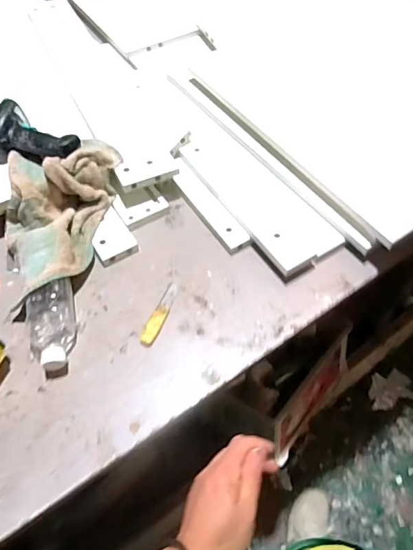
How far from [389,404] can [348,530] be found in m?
0.383

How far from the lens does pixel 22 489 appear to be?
1.804ft

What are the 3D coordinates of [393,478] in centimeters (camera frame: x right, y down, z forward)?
(52.5, 56.9, 126.0)

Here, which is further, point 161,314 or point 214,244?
point 214,244

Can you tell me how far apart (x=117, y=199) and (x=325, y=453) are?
96.7 centimetres

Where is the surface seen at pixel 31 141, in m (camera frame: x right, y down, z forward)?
(-0.284, -0.218, 0.725)

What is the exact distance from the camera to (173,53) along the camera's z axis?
1014 millimetres

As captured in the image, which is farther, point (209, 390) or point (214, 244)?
point (214, 244)

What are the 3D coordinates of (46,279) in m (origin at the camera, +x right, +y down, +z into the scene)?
(-0.224, 0.004, 0.639)

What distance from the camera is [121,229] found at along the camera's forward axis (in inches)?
29.05

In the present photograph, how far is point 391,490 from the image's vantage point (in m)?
1.244

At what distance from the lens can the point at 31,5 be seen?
3.475ft

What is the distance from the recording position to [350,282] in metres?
0.679

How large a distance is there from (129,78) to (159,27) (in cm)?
21.6

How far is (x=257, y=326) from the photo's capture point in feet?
2.106

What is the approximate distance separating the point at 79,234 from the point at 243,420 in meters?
0.483

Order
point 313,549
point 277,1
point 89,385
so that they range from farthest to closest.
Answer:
point 277,1 → point 89,385 → point 313,549

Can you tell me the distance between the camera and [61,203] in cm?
74.7

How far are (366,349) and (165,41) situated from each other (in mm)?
936

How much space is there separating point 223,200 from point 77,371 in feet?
1.151

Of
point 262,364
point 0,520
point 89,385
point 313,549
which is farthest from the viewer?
point 262,364

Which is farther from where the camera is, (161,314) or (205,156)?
(205,156)

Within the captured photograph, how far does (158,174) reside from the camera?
29.08 inches
